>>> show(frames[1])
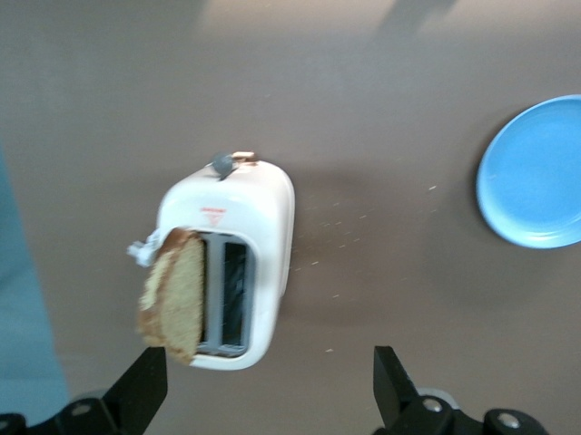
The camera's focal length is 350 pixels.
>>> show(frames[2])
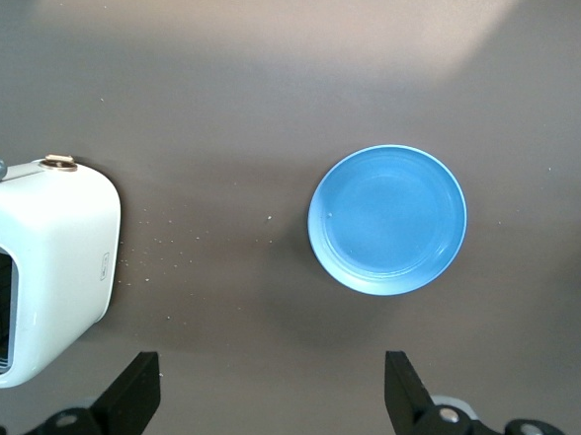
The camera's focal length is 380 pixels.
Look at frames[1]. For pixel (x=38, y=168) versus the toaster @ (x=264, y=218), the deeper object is pixel (x=38, y=168).
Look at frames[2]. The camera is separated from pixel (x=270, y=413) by 0.596 meters.
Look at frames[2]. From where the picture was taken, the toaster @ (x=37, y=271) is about 0.372 meters away.
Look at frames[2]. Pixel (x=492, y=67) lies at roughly 0.452 meters from the camera.
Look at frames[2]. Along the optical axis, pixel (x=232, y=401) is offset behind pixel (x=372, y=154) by 0.126 meters.
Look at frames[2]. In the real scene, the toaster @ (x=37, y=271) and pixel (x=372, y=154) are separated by 0.381 meters, point to point.
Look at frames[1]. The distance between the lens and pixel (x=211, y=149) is 0.491 meters.
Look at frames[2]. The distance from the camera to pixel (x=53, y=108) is 0.490 meters.
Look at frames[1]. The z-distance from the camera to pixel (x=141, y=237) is 0.535 meters.
